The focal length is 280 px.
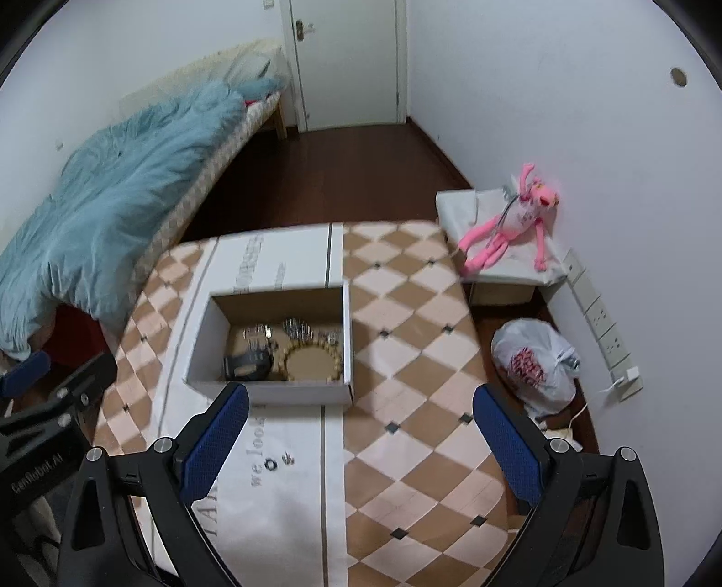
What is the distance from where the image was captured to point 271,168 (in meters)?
1.69

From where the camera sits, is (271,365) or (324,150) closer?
(271,365)

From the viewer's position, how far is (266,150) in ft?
6.29

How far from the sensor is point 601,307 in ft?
1.75

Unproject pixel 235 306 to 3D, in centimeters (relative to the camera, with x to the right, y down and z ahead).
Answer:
(-16.2, 1.6, 33.9)

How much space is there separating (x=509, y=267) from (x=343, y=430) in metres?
0.70

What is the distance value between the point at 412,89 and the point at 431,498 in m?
2.48

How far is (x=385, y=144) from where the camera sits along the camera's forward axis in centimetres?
184.8

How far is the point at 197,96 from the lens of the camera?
3.867 feet

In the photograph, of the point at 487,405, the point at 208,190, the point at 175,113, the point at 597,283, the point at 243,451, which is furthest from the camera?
the point at 175,113

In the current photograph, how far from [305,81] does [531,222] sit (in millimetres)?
2049

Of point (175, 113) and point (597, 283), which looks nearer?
point (597, 283)

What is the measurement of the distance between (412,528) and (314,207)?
134.1 centimetres

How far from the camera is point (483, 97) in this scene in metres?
0.91

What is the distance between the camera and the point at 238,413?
0.10 m

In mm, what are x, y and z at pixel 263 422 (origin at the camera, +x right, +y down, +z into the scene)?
(-112, 147, 285)

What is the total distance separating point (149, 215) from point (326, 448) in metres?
0.62

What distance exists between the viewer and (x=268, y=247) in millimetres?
473

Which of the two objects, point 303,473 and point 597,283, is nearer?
point 303,473

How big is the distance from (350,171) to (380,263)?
1.33m

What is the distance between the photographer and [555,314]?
29.50 inches

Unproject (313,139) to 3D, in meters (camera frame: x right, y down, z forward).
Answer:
(-0.371, -1.232, 1.992)

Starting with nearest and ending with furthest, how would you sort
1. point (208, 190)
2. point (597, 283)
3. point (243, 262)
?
1. point (243, 262)
2. point (597, 283)
3. point (208, 190)
